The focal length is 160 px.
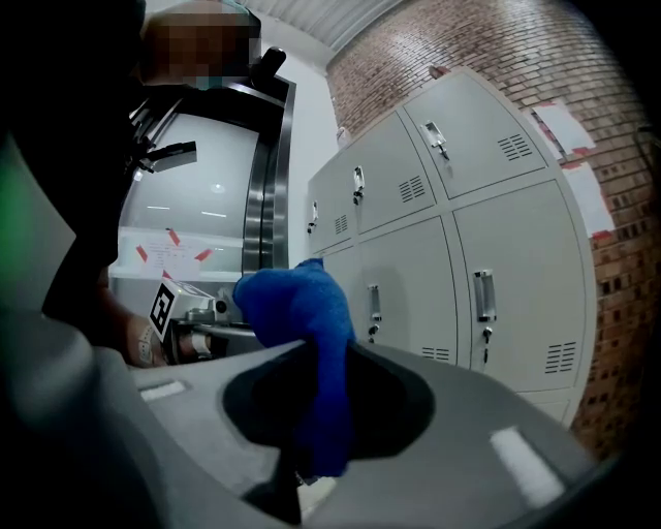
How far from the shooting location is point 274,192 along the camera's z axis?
2.383 ft

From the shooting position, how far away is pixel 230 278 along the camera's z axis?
71.4 centimetres

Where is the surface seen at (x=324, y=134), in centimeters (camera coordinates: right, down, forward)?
(-6.1, -106.7, 107.5)

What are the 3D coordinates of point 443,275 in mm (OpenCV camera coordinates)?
(260, 28, 318)

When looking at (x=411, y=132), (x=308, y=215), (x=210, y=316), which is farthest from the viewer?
(x=308, y=215)

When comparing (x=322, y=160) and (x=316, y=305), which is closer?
(x=316, y=305)

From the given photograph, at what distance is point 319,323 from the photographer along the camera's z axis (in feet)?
0.33

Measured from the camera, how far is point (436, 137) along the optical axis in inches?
12.49

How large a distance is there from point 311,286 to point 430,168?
0.45 m

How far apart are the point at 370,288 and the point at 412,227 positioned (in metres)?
0.22

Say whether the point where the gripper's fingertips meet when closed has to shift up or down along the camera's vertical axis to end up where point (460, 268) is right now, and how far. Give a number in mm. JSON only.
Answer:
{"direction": "up", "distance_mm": 43}

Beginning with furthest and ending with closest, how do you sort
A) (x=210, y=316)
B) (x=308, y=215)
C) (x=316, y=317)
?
(x=308, y=215), (x=210, y=316), (x=316, y=317)

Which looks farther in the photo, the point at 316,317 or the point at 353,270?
the point at 353,270

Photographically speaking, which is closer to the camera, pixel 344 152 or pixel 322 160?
pixel 344 152

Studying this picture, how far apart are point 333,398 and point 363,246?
0.46 metres

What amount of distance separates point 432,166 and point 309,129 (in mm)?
1126

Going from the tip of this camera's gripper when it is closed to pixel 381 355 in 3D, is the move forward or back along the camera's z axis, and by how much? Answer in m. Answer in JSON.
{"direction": "back", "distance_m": 0.029}

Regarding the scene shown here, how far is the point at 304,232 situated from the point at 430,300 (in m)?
0.64

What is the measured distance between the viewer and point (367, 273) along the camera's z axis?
19.31 inches

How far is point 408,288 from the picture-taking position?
1.255 ft

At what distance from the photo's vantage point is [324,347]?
9.6 cm

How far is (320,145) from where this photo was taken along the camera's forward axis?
1005 mm

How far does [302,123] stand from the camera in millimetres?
976

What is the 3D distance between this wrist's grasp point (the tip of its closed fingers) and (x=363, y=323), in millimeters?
422

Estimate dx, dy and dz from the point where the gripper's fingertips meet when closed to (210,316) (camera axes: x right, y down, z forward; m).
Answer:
(-0.144, 0.013, 0.052)

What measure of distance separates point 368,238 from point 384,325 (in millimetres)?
277

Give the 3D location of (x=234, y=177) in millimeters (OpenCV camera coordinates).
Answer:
(-613, -545, 815)
